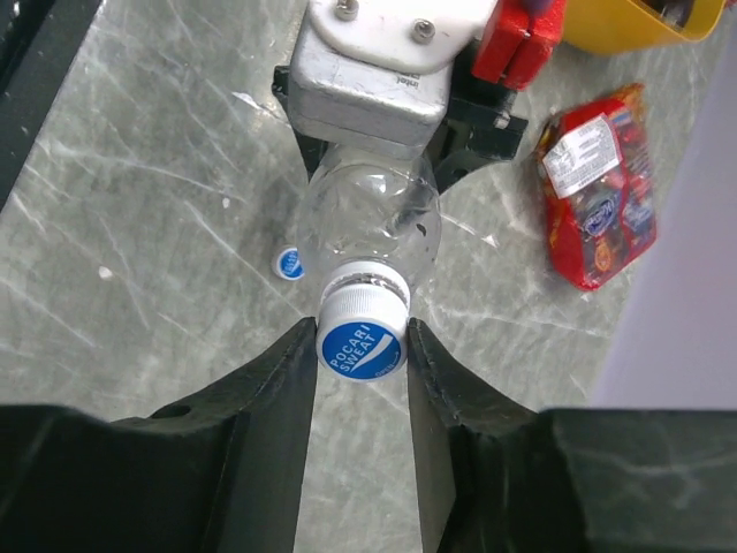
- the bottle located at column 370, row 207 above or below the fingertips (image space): above
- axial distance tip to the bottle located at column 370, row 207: 4.2 centimeters
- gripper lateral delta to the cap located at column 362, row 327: 0.1 centimeters right
